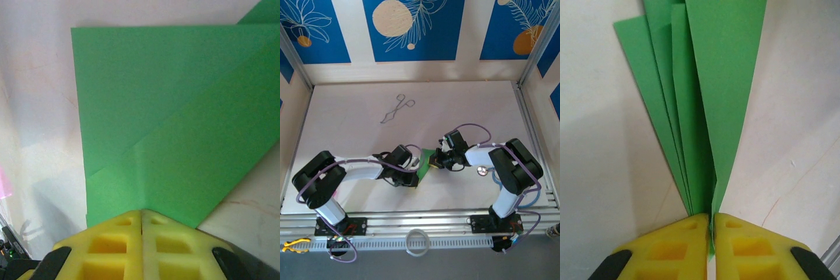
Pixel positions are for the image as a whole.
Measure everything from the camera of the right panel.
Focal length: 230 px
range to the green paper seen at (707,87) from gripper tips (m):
0.056
